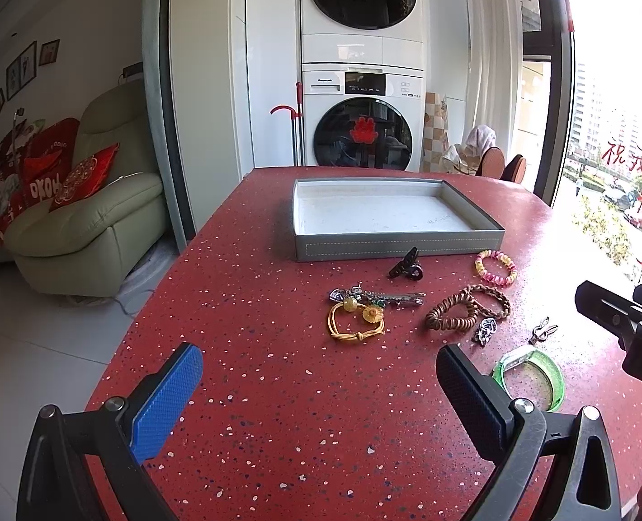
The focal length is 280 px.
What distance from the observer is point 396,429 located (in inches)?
6.48

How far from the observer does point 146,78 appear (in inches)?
32.18

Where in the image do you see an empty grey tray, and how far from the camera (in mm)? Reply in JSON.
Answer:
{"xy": [398, 245], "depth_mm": 331}

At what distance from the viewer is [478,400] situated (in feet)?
0.232

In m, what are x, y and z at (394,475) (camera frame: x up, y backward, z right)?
(-0.138, -0.135, 0.048)

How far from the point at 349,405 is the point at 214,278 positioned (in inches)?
8.51

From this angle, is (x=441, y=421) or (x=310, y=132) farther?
(x=310, y=132)

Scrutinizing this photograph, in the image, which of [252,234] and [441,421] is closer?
[441,421]

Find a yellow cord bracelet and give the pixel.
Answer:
(355, 320)

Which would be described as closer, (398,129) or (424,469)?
(424,469)

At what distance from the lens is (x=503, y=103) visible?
937mm

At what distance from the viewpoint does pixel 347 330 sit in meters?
0.246

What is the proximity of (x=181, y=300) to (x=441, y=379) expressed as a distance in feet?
0.899

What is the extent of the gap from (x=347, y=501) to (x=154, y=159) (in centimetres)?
142.9

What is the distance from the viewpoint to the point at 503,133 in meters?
1.014

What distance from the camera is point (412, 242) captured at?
330 millimetres

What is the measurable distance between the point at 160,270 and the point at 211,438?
1300 mm

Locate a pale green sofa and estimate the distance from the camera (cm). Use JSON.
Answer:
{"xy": [88, 223], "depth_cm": 71.1}

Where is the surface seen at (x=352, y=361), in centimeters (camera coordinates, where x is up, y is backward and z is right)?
(-8.3, -21.7, 2.6)

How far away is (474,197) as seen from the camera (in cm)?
53.9
